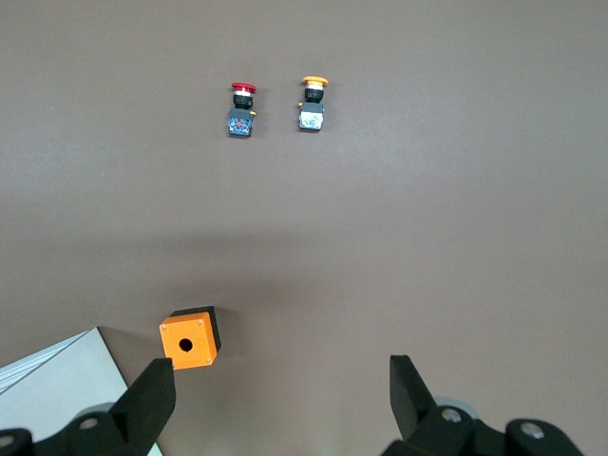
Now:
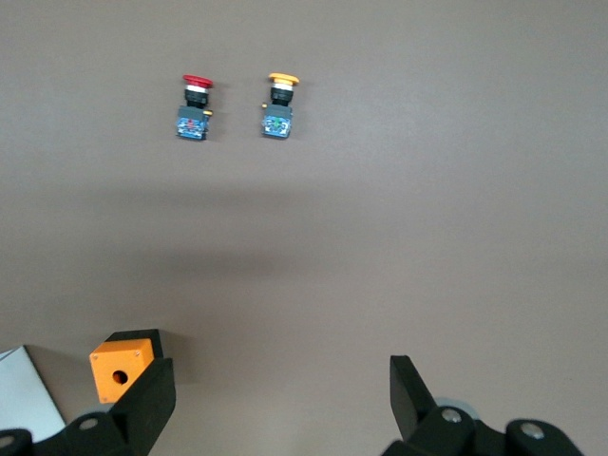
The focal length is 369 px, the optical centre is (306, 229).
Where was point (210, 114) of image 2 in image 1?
[254, 114]
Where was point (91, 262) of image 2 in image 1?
[155, 248]
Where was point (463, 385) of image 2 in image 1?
[488, 344]
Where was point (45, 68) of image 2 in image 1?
[117, 86]
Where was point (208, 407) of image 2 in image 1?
[259, 376]
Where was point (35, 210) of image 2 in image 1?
[107, 205]
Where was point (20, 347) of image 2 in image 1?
[94, 328]
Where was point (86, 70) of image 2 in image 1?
[151, 85]
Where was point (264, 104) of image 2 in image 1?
[300, 103]
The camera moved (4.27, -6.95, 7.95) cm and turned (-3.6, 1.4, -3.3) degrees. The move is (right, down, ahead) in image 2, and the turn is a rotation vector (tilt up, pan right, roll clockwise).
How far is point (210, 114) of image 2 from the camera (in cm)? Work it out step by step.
Same point in image 1: (254, 114)
Lens distortion: small
Without the rotation = (254, 114) rotated by (3.6, -1.4, 3.3) degrees = (251, 84)
Parallax in x = 251 - 210 = 41 px
Pixels from centre = 251 - 306 = -55 px
Depth = (focal length * move right - pixels from centre * move ahead) / parallax = (369 * 4.27 - (-55) * 7.95) / 41 = (1575.63 - (-437.25)) / 41 = 2012.88 / 41 = 49.1 cm
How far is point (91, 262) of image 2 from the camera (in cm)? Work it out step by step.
Same point in image 1: (155, 248)
Lens distortion: small
Without the rotation = (155, 248) rotated by (3.6, -1.4, 3.3) degrees = (144, 216)
Parallax in x = 144 - 91 = 53 px
Pixels from centre = 144 - 306 = -162 px
Depth = (focal length * move right - pixels from centre * move ahead) / parallax = (369 * 4.27 - (-162) * 7.95) / 53 = (1575.63 - (-1287.9)) / 53 = 2863.53 / 53 = 54.0 cm
